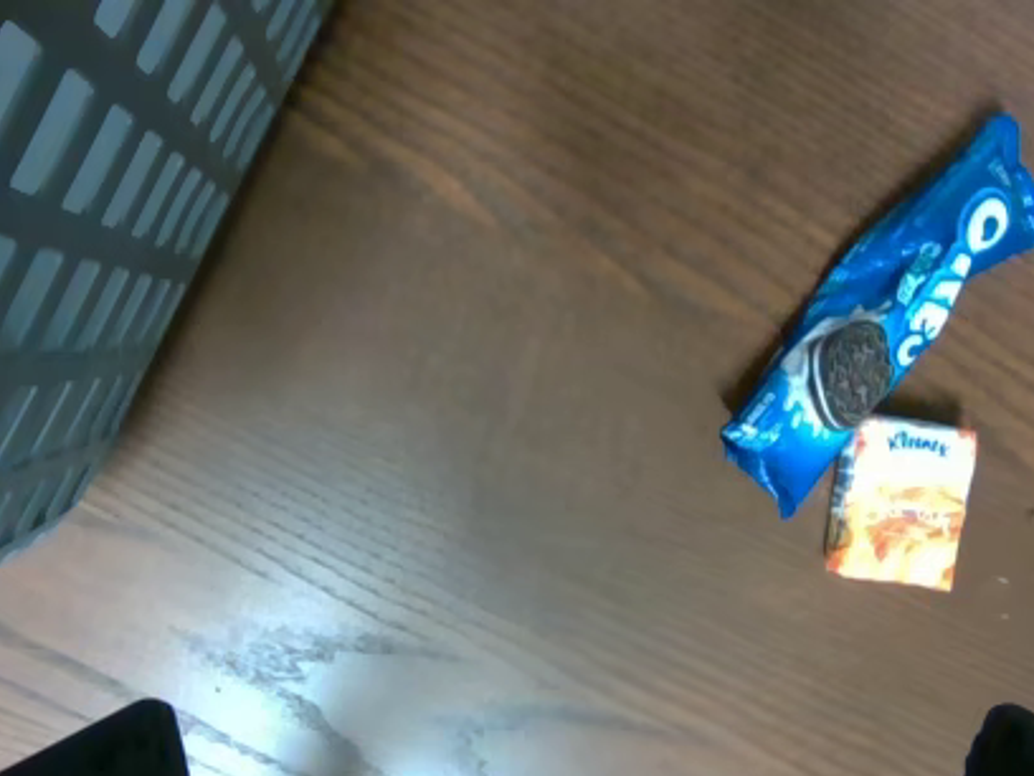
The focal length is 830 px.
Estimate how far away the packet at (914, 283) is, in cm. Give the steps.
Actual span ≈ 17.7 cm
Opposite edges: (740, 466), (1023, 169)
Apparent span = √((1023 - 740)² + (466 - 169)²) = 410 px
Depth = focal length × actual span / apparent span = 830 × 17.7 / 410 = 35.8 cm
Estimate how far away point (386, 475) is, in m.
0.36
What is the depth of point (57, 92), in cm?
16.9
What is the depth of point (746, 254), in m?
0.37
